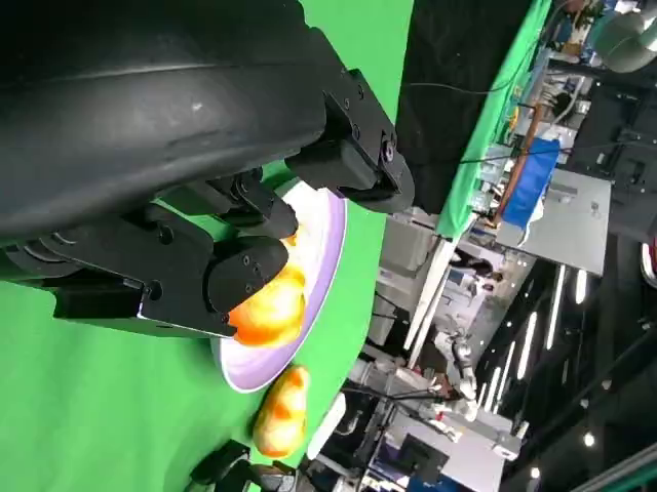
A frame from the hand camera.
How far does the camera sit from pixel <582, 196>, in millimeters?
The camera is 1558 millimeters from pixel <582, 196>.
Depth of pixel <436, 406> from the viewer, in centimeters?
269.4 centimeters.
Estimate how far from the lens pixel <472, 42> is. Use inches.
I'd estimate 32.2 inches.
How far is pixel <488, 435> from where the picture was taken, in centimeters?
Looks like 270.6 centimeters.
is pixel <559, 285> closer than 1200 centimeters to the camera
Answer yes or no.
Yes.
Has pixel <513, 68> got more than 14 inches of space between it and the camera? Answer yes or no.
Yes.
